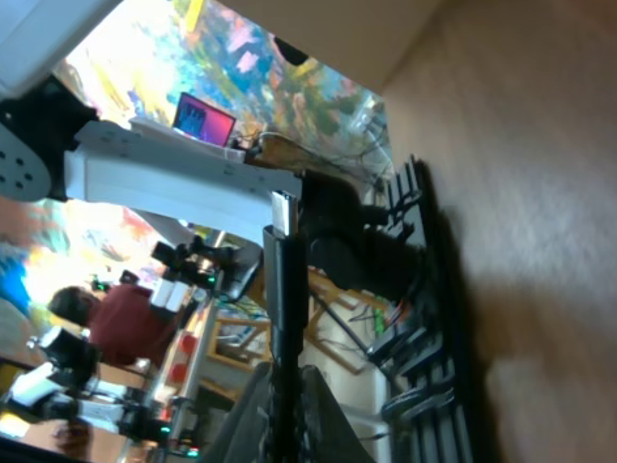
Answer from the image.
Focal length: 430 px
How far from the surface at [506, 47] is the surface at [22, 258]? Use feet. Somewhere around 13.8 ft.
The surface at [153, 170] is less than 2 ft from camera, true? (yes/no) yes
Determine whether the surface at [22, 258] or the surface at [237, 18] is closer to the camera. The surface at [237, 18] is closest.
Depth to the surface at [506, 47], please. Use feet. 1.7 ft, roughly.
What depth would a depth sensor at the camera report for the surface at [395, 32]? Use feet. Around 2.6 ft.
